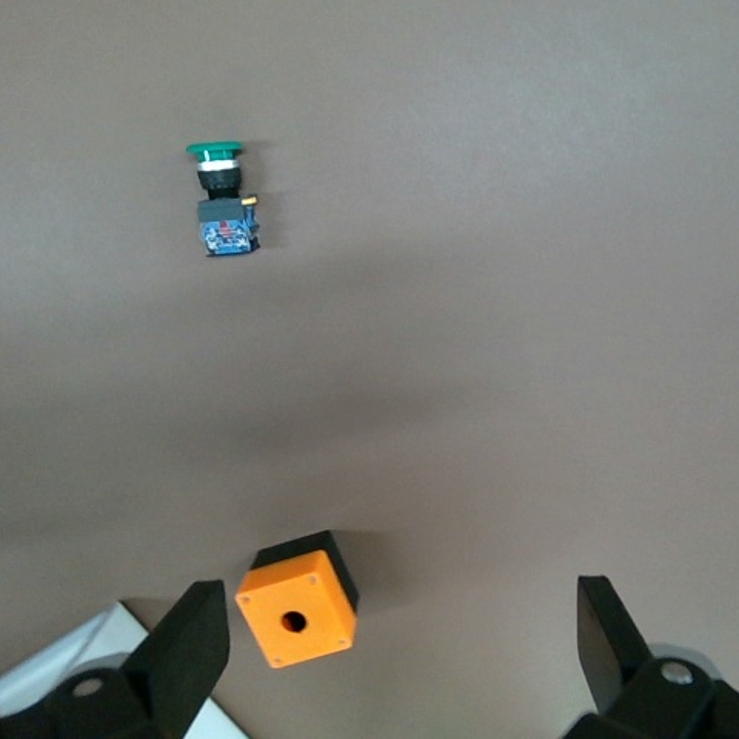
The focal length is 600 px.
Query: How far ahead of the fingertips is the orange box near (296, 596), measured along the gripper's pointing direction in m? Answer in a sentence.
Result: Moving straight along its axis, the tool tip reaches the level of the orange box near (296, 596) after 0.297 metres.
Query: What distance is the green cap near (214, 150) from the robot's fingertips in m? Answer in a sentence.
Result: The gap from the gripper tips to the green cap near (214, 150) is around 0.359 metres.
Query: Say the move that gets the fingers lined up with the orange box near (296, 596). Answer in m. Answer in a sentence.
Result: For the TCP to aim directly at the orange box near (296, 596), the required in-plane correction is 0.103 metres left and 0.156 metres down.
